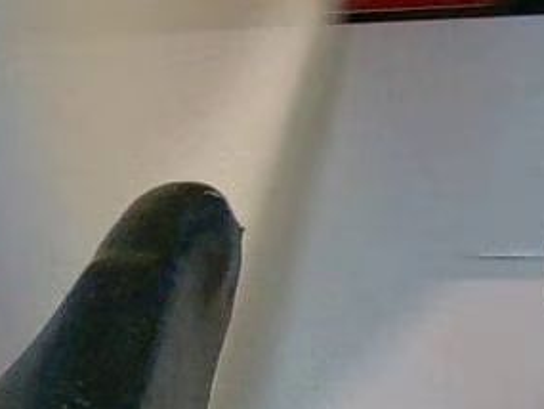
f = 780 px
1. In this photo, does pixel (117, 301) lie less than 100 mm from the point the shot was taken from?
Yes.
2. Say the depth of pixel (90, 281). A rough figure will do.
Around 76 mm.
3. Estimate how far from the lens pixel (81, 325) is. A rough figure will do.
Around 70 mm.
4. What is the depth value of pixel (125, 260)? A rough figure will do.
Around 78 mm.
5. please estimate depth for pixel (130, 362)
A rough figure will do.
Around 67 mm.
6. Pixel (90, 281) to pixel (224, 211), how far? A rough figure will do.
Around 24 mm.
